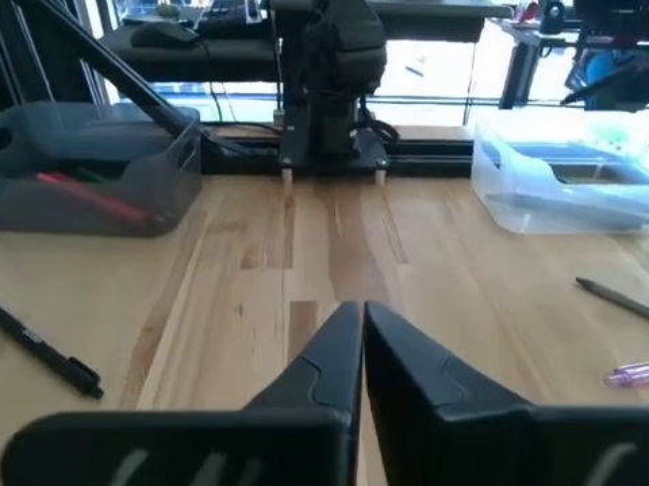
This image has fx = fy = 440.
point [404, 31] z-depth = 836 millimeters
point [262, 367] depth value = 283 millimeters
point [510, 118] to point [37, 296] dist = 512 millimeters
estimated 3D distance, point [100, 408] to point [404, 31] = 820 millimeters
point [510, 118] distance from viewpoint = 516 millimeters
range to point [338, 265] = 378 millimeters
farther object (point [599, 222] | point [100, 408]) = point [599, 222]
